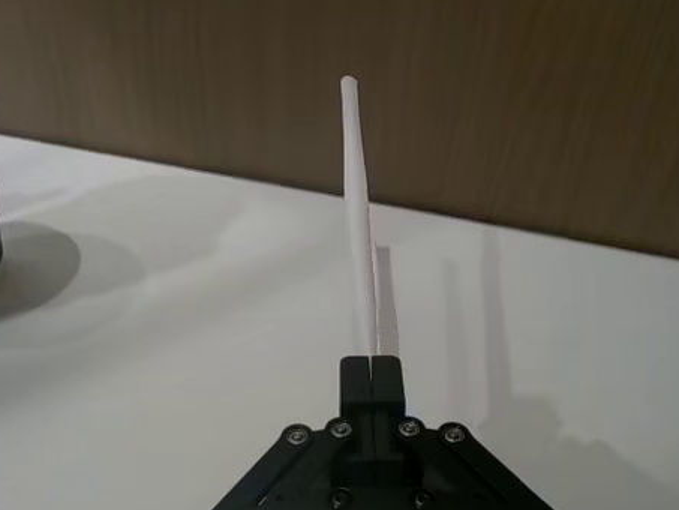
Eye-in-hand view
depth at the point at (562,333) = 29.8 centimetres
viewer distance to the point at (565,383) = 27.0 centimetres
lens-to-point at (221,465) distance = 21.9 centimetres
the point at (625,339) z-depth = 29.8 centimetres
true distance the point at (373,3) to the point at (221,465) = 25.2 centimetres
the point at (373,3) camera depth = 32.9 centimetres
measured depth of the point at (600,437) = 24.4 centimetres
